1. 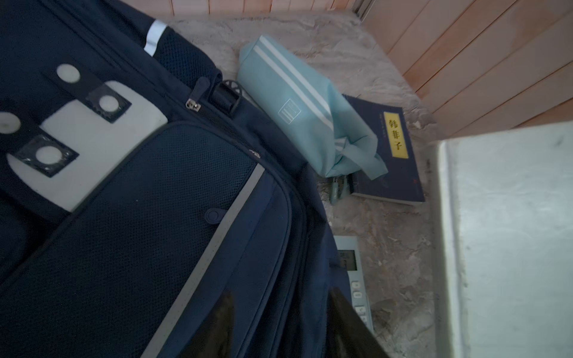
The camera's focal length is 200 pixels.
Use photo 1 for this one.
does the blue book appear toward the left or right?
right
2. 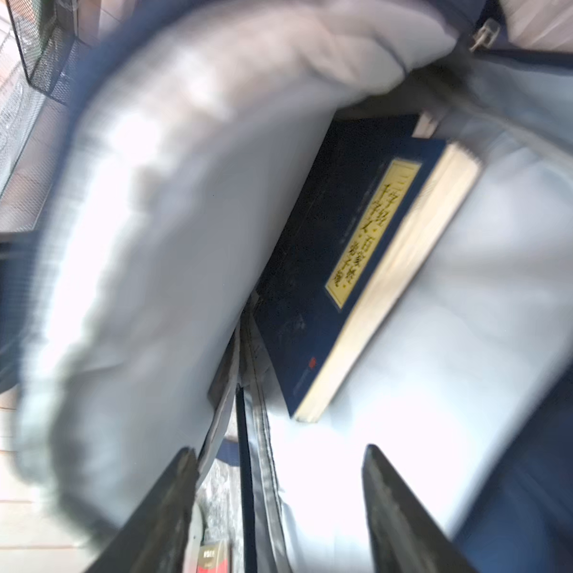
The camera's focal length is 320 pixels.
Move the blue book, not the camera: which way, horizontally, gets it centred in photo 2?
left
